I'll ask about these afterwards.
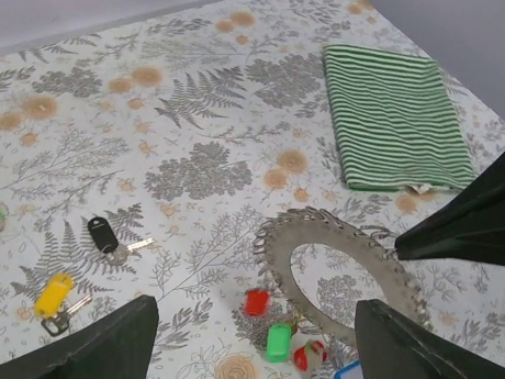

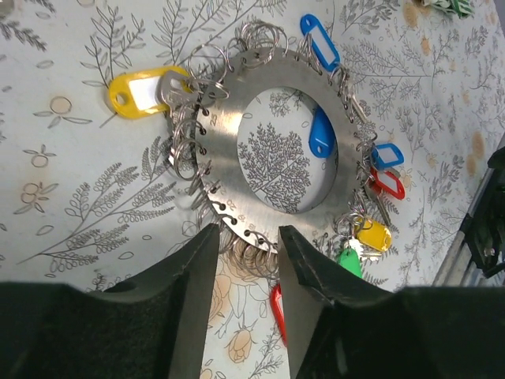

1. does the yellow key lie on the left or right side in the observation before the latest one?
Left
